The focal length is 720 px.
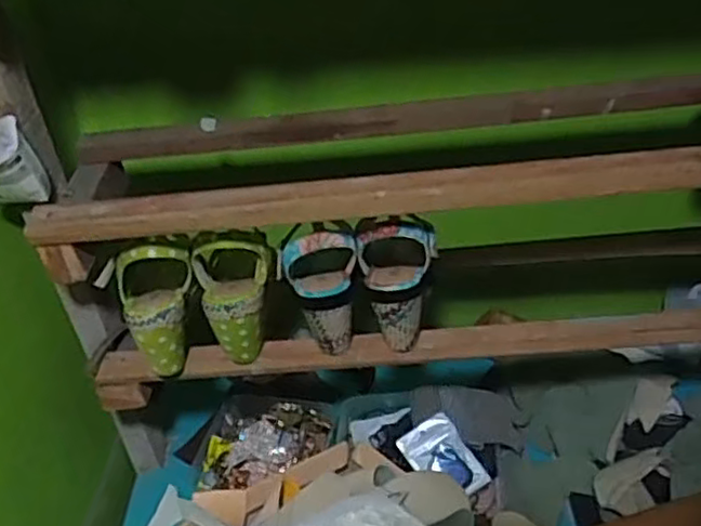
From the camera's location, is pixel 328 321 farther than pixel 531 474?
No

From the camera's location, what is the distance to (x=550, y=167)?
675mm

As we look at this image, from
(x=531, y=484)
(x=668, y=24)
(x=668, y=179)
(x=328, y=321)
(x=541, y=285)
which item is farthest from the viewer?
(x=541, y=285)

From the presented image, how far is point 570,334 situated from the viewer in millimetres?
769

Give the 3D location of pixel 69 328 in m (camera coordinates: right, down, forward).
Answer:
(-0.340, 0.079, 0.871)

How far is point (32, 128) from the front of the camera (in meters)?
0.73

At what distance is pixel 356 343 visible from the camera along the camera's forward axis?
30.75 inches

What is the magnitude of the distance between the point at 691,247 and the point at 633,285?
0.22 metres

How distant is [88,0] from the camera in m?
0.92

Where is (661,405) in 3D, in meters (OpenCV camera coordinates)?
(0.412, 0.189, 0.958)

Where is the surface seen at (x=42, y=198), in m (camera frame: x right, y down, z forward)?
(-0.309, -0.065, 0.721)

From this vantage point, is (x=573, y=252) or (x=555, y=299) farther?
(x=555, y=299)

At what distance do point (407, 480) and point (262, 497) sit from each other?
0.431 ft

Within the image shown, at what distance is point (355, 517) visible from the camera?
567 millimetres

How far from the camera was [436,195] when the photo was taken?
0.67m

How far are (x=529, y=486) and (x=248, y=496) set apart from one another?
420 mm

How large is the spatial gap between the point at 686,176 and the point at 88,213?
1.836 feet

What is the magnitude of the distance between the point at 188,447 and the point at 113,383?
241mm

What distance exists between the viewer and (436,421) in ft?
2.88

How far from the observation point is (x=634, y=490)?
0.86 m

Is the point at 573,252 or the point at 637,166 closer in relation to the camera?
the point at 637,166

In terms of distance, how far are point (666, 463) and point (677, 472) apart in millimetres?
16

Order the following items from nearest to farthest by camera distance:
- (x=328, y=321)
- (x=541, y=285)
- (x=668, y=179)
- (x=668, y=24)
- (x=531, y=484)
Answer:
(x=668, y=179) → (x=328, y=321) → (x=531, y=484) → (x=668, y=24) → (x=541, y=285)
